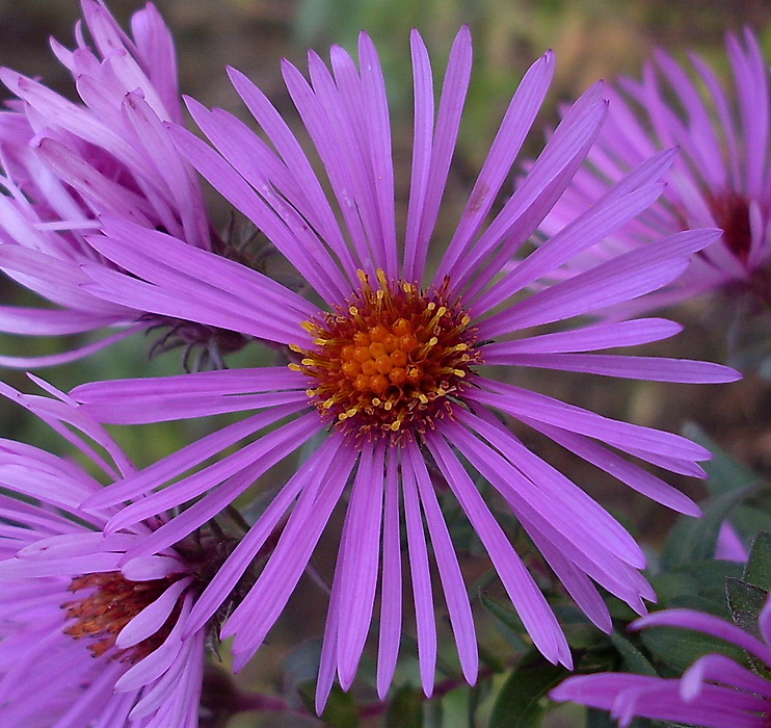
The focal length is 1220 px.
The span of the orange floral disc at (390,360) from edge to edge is 1 centimeter.
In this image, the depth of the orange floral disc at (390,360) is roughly 8 centimeters.
